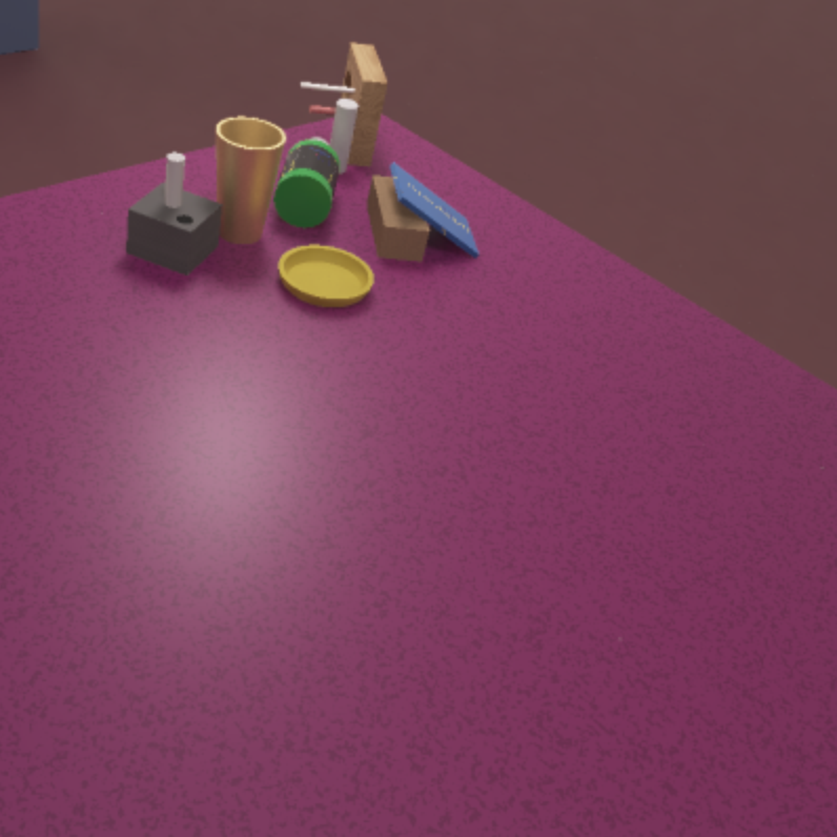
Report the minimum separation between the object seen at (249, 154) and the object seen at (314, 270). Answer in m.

Approx. 0.04 m

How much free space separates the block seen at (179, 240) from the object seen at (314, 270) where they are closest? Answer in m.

Approx. 0.07 m

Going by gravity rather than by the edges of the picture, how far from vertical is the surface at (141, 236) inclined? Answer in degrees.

Approx. 0°

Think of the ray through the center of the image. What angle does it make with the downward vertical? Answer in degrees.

Approx. 52°

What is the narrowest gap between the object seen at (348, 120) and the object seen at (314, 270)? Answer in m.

Approx. 0.19 m

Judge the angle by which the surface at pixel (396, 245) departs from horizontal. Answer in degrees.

Approx. 90°

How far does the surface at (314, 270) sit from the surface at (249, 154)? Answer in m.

Approx. 0.13 m

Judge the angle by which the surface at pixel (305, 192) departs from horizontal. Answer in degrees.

Approx. 90°

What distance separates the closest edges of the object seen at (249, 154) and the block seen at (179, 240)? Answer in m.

Approx. 0.01 m

